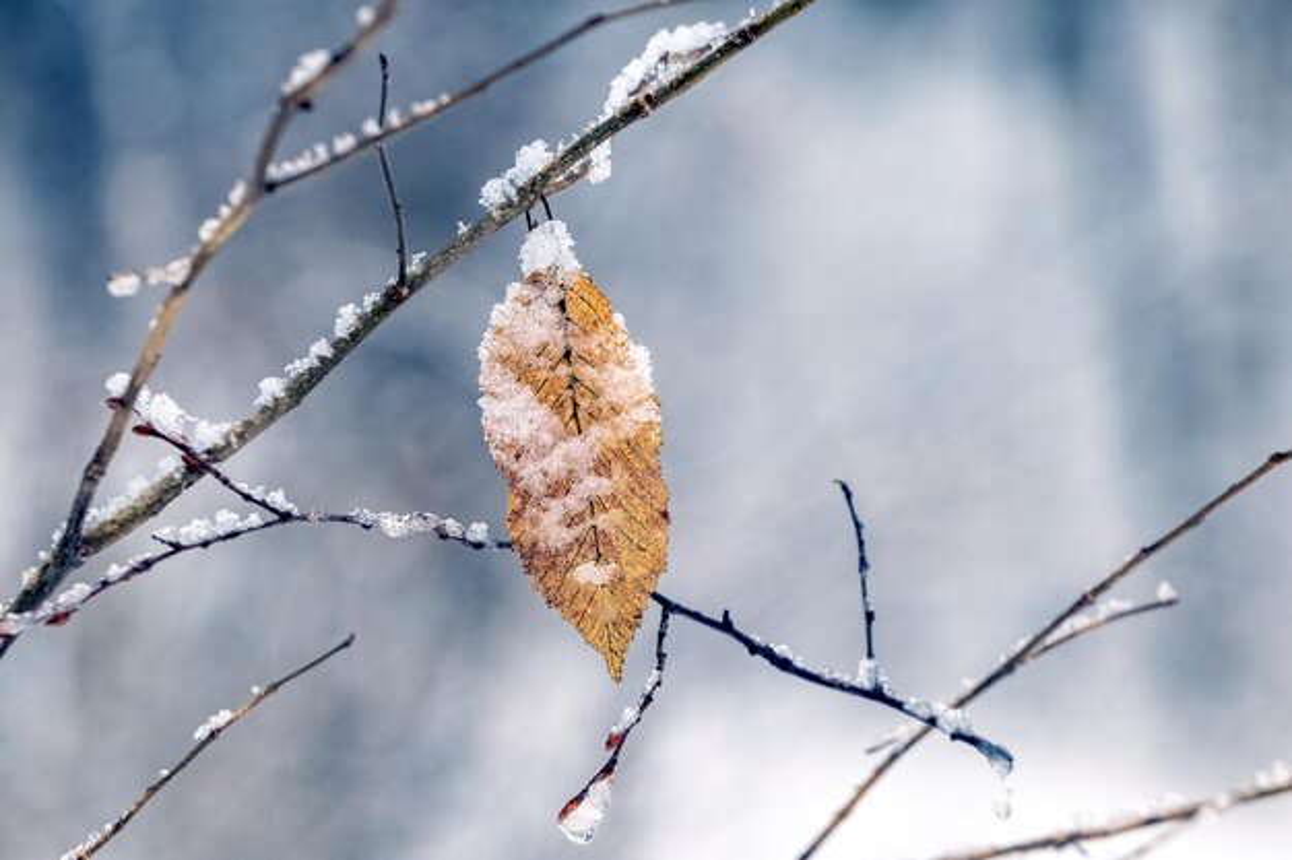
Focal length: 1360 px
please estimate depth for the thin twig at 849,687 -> Depth: 7.8 in.
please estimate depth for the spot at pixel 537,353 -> Depth: 8.5 in.
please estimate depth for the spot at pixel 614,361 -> Depth: 8.5 in.
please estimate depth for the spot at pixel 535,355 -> Depth: 8.5 in.
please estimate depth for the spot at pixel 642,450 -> Depth: 8.3 in.
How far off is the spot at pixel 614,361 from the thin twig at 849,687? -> About 2.4 in apart.
